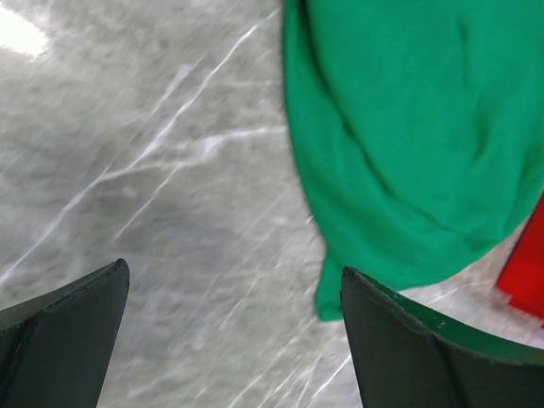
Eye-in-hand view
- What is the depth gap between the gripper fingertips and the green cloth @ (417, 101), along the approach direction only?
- 0.189 metres.
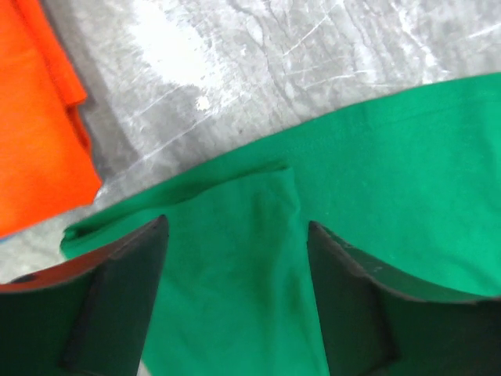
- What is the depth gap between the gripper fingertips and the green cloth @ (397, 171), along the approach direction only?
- 0.071 metres.
